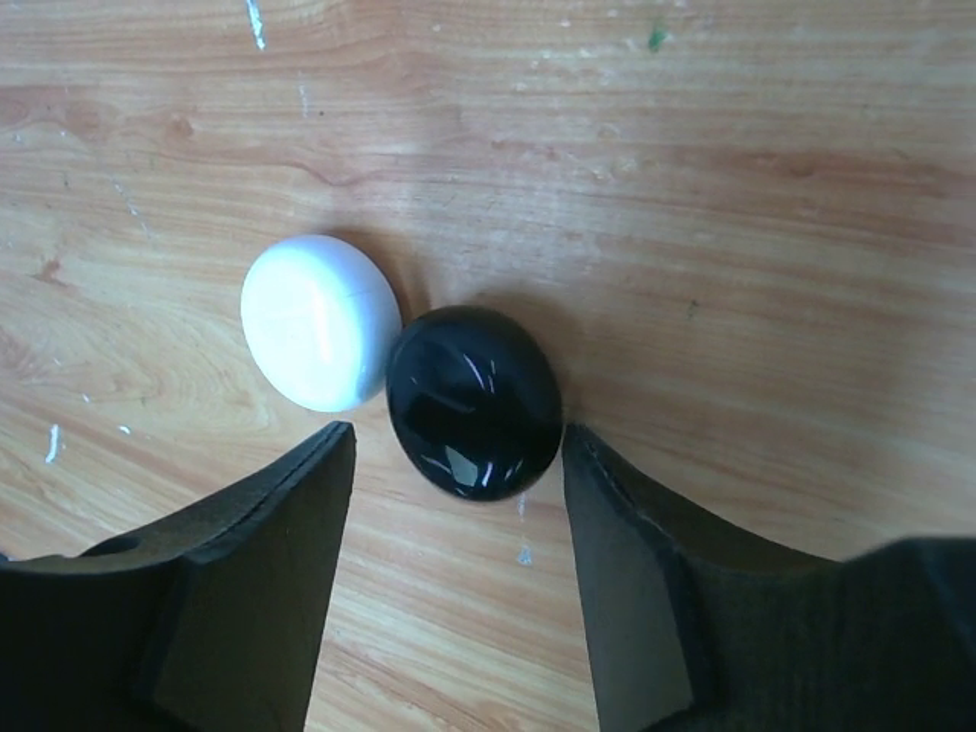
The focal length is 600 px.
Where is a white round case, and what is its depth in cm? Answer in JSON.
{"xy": [321, 324], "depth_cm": 15.1}
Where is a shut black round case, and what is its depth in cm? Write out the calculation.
Pixel: (471, 401)
Edges: (429, 313), (519, 494)
Apparent size = sqrt((519 - 429)**2 + (494 - 313)**2) = 202 px
True size ~ 4.7 cm
Distance = focal length * true size / apparent size = 600 * 4.7 / 202 = 14.0 cm
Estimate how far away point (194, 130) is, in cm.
17.9
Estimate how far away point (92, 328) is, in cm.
24.1
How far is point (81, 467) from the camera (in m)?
0.29
